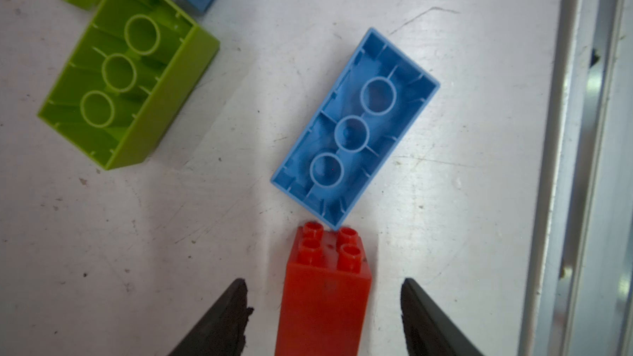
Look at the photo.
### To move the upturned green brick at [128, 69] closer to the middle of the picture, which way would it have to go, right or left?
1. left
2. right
2

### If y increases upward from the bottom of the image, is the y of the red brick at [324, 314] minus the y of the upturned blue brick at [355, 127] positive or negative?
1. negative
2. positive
1

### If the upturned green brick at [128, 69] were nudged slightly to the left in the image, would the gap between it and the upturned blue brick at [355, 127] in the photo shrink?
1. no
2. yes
1

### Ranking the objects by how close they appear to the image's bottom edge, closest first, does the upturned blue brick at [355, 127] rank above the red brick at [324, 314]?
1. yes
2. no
2

